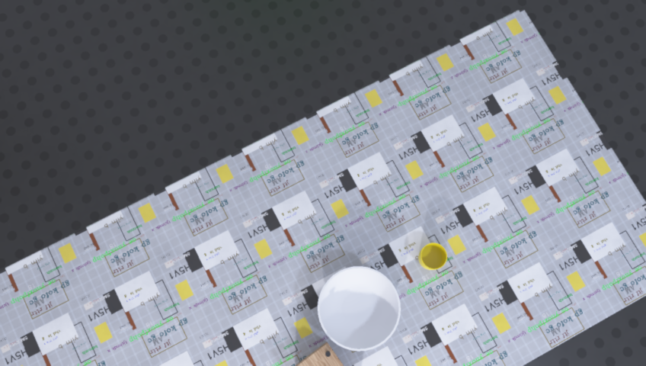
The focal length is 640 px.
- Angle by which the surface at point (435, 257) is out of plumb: 90°
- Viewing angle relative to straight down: 11°
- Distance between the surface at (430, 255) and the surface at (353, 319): 6.8 inches
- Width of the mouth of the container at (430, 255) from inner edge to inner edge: 1.7 inches
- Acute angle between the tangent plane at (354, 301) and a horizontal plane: 0°
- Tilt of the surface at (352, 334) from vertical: 51°
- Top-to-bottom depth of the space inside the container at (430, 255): 1.2 inches
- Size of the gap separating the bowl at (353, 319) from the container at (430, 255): 2.6 inches
